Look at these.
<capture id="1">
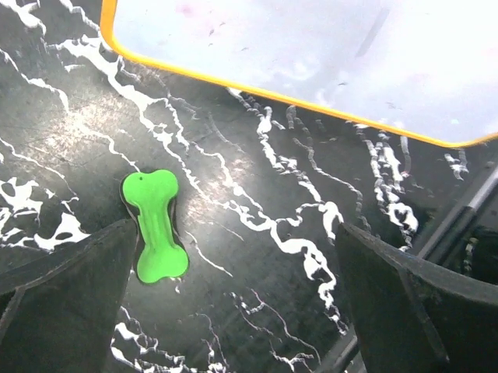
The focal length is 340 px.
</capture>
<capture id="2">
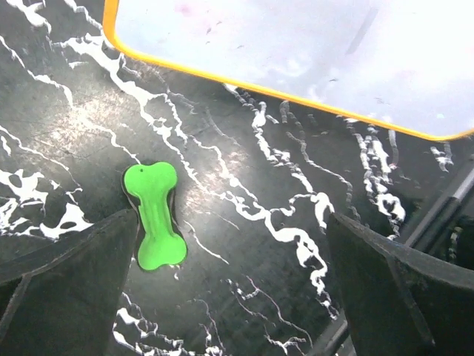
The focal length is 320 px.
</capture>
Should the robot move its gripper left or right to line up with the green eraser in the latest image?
Left.

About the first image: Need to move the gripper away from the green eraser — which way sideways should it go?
Right.

